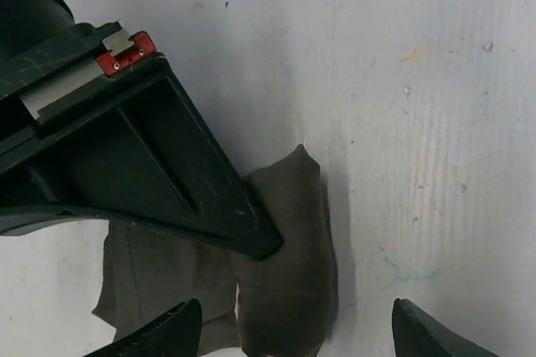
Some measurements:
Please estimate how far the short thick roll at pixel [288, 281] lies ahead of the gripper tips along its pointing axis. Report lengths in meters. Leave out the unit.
0.022
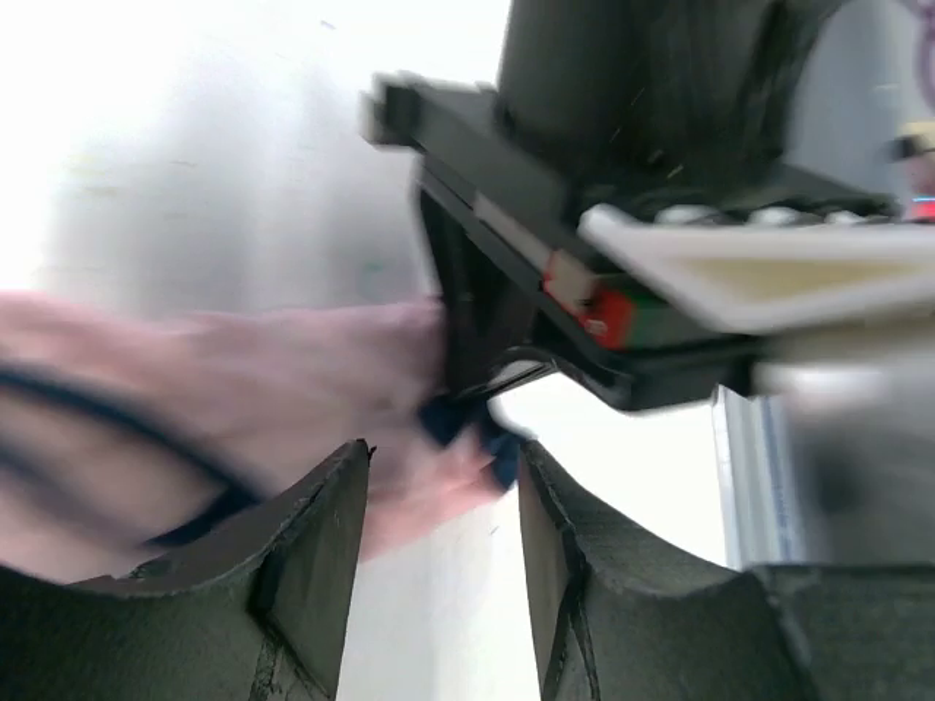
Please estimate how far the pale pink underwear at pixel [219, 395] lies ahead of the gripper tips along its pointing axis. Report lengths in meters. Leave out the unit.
0.016
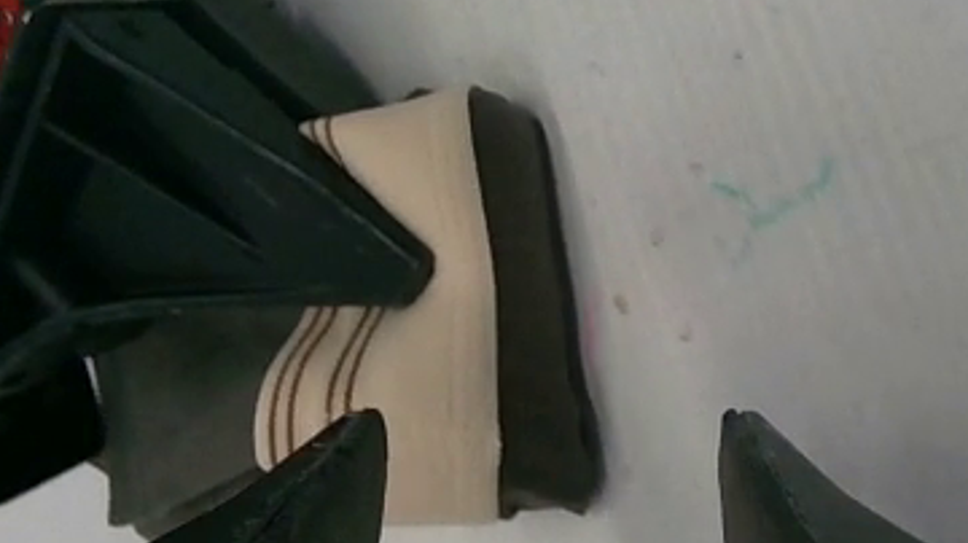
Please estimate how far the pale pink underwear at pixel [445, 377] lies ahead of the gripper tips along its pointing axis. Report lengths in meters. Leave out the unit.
0.027
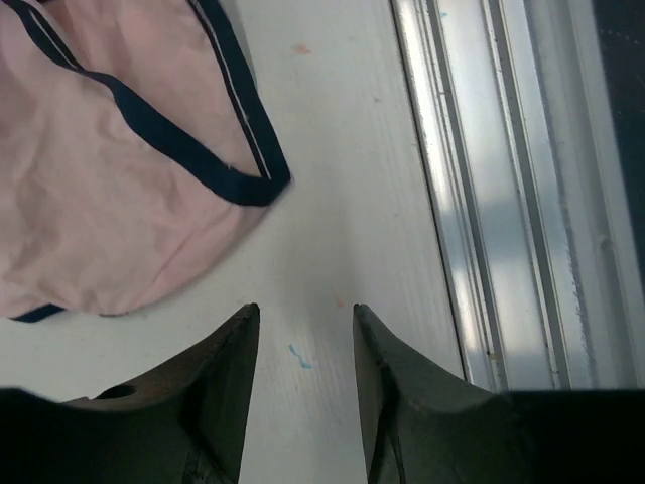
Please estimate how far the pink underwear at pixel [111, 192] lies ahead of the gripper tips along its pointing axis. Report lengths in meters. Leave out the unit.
0.083
